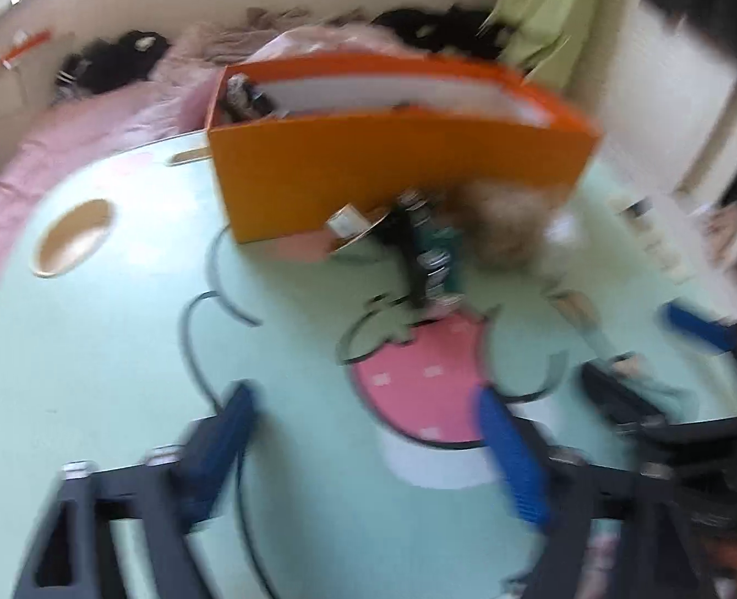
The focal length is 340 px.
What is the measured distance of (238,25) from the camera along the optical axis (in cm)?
84.0

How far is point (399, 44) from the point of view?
92.7 cm

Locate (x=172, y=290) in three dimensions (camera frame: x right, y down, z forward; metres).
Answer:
(-0.099, -0.004, 0.151)

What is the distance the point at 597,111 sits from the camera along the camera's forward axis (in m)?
0.79

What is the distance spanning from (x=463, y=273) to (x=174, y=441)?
156 millimetres

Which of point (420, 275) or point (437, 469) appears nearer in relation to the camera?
point (437, 469)

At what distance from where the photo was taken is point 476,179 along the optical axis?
179 millimetres

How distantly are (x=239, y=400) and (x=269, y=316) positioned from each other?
0.167 feet

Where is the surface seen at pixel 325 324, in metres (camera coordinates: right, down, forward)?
(-0.019, 0.011, 0.147)

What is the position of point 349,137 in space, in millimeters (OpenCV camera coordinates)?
(-8, -72, 138)

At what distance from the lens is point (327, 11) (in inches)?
36.97

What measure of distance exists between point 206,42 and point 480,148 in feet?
3.78

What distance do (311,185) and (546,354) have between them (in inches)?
5.47

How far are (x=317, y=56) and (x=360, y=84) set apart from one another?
42 millimetres

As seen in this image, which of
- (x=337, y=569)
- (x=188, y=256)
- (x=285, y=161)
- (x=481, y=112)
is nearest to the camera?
(x=337, y=569)

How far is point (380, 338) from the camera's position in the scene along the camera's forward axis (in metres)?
0.14

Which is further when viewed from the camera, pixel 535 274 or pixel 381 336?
pixel 535 274

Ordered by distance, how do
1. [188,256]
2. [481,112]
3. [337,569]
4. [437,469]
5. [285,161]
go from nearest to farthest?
[337,569]
[437,469]
[285,161]
[188,256]
[481,112]

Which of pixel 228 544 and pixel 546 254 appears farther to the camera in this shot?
pixel 546 254

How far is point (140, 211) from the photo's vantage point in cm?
18.7

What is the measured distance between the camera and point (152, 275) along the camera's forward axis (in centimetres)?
15.6

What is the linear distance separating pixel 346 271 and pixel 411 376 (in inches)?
2.43

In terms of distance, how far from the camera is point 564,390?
0.441 feet
